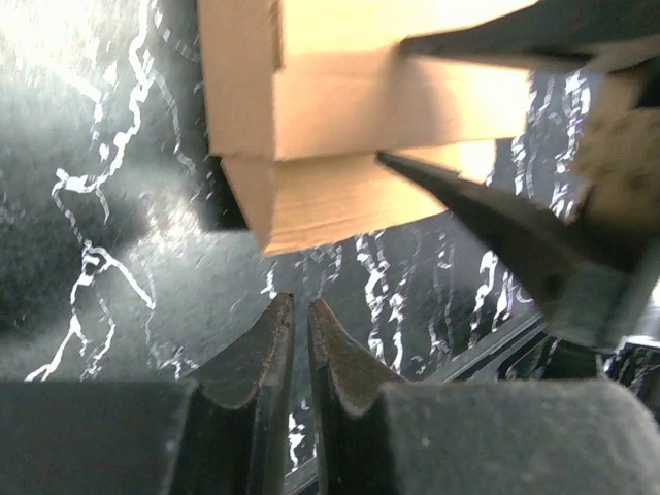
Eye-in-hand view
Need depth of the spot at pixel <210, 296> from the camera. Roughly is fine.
21 centimeters
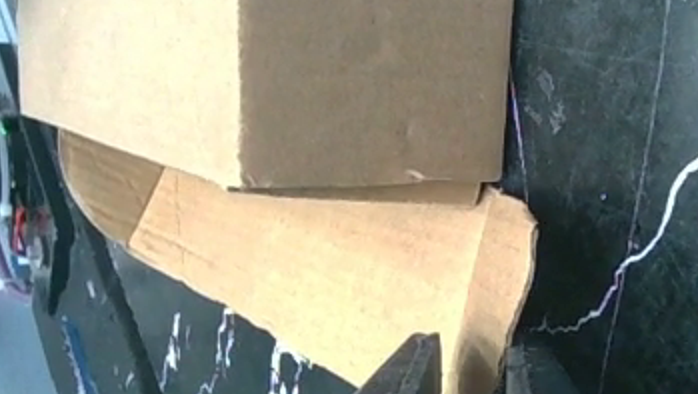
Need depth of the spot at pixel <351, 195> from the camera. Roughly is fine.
16 centimeters
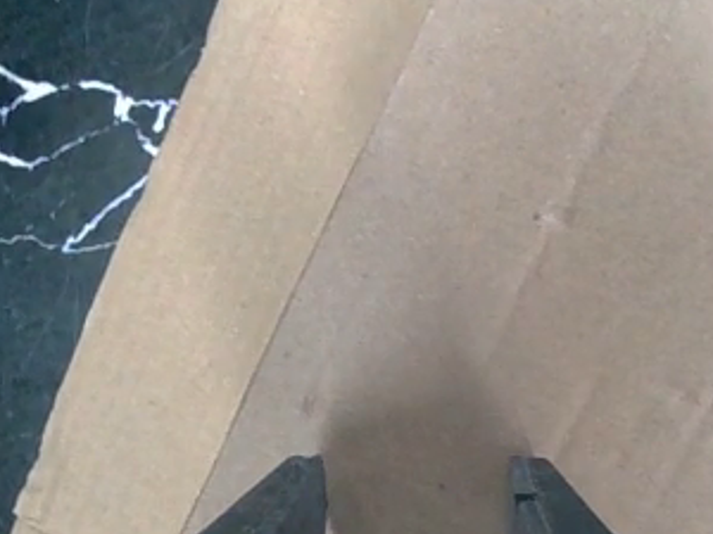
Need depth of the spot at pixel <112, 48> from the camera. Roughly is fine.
21 centimeters
